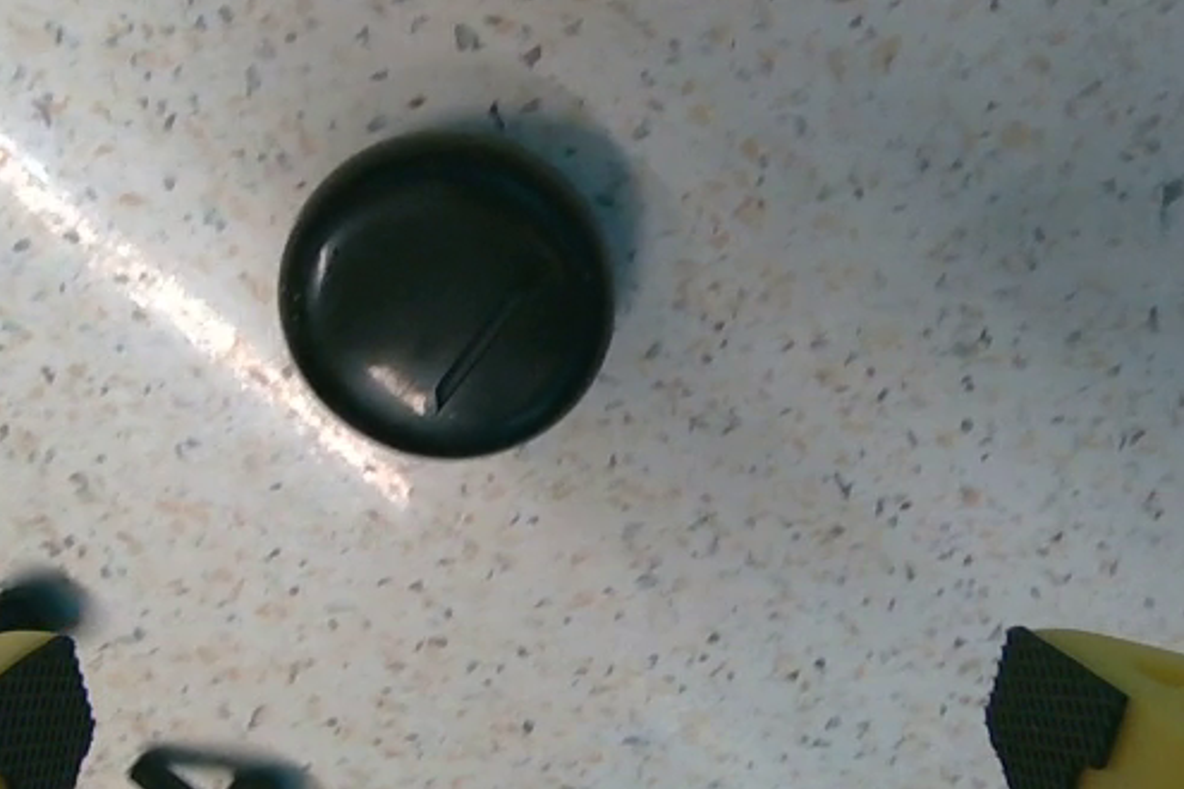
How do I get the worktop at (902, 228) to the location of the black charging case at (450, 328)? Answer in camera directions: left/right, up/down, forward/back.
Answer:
Left by 6.9cm, down by 1.6cm, back by 1.3cm.
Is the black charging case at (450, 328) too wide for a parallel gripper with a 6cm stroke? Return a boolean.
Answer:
False
